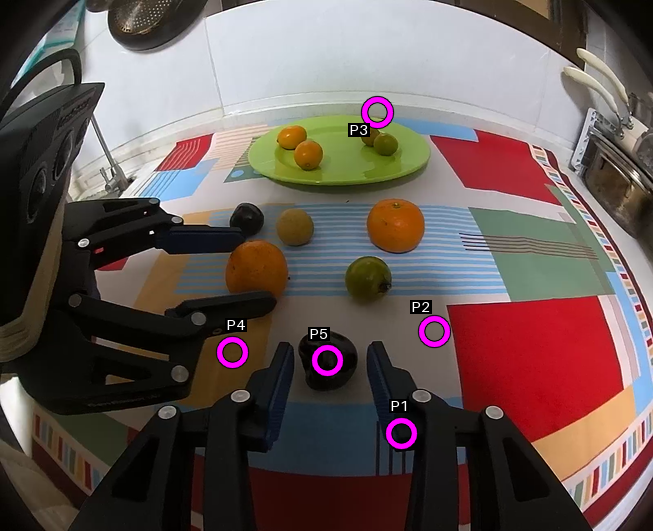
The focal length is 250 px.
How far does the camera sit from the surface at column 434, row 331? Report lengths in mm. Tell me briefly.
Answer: 141 mm from the camera.
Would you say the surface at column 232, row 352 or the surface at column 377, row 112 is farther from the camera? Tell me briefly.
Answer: The farther one is the surface at column 377, row 112.
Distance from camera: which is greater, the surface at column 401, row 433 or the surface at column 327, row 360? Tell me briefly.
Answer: It's the surface at column 327, row 360.
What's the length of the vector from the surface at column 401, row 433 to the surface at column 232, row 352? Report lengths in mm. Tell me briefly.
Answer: About 110 mm apart.
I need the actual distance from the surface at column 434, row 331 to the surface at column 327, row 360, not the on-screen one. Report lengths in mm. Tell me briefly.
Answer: They're about 71 mm apart.
